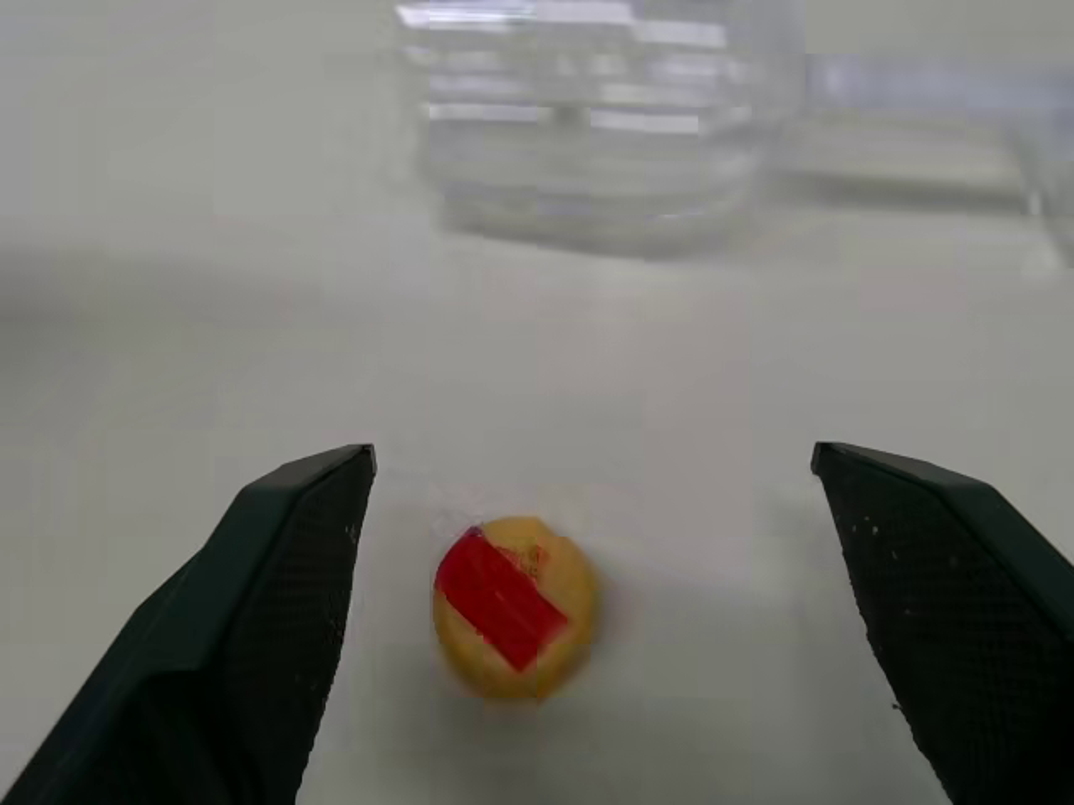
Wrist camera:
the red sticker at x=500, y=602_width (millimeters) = 11
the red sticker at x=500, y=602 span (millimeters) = 21
